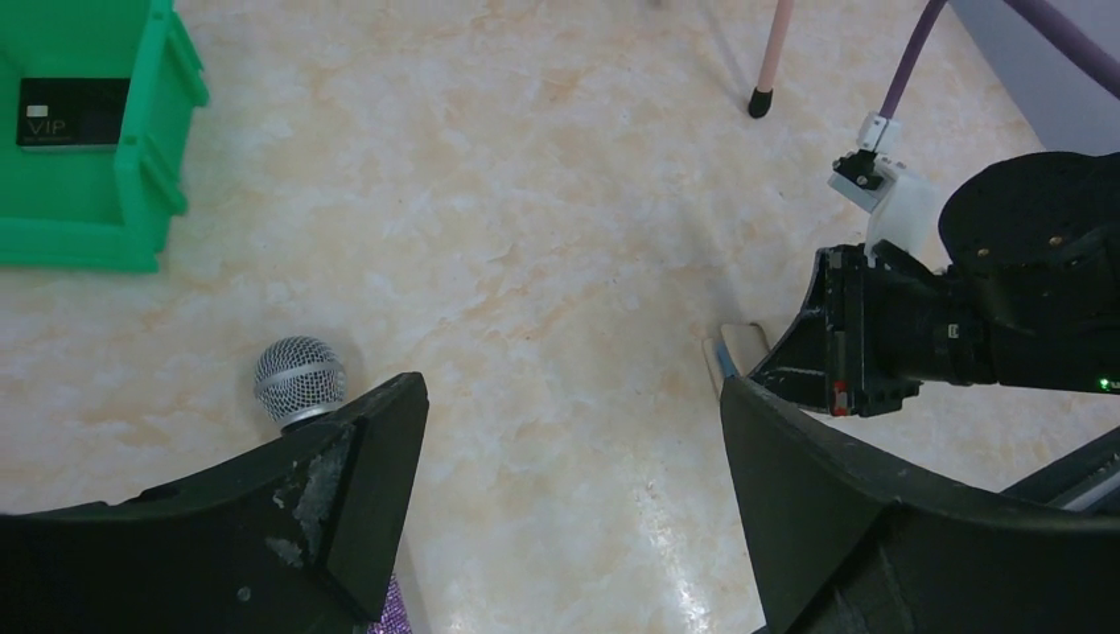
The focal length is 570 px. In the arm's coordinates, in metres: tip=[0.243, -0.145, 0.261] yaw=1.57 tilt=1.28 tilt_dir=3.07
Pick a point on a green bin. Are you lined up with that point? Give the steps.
Green bin: at (91, 201)
Where the gripper would land if it went straight down: (479, 489)
Gap right in the image ≈ -0.264 m
Gap up in the image ≈ 0.171 m
Image right, in the arm's axes = (cos(yaw), sin(yaw)) = (cos(1.57), sin(1.57)) = (0.001, 1.000)
Image up, in the arm's axes = (-sin(yaw), cos(yaw)) = (-1.000, 0.001)
Move = gap right × image right + gap up × image up = -0.264 × (0.001, 1.000) + 0.171 × (-1.000, 0.001) = (-0.171, -0.264) m
New position = tip + move = (0.243, -0.145) + (-0.171, -0.264) = (0.072, -0.409) m
Distance to move = √((-0.171)² + (-0.264)²) = 0.315 m
Lined up (within 0.02 m)? 0.315 ≥ 0.02, so no
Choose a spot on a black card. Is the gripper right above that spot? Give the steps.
Black card: at (71, 108)
Where the gripper would land if it went straight down: (479, 489)
Gap right in the image ≈ -0.289 m
Gap up in the image ≈ 0.234 m
Image right, in the arm's axes = (cos(yaw), sin(yaw)) = (cos(1.57), sin(1.57)) = (0.001, 1.000)
Image up, in the arm's axes = (-sin(yaw), cos(yaw)) = (-1.000, 0.001)
Move = gap right × image right + gap up × image up = -0.289 × (0.001, 1.000) + 0.234 × (-1.000, 0.001) = (-0.234, -0.289) m
New position = tip + move = (0.243, -0.145) + (-0.234, -0.289) = (0.009, -0.434) m
Distance to move = √((-0.234)² + (-0.289)²) = 0.372 m
Lined up (within 0.02 m)? 0.372 ≥ 0.02, so no
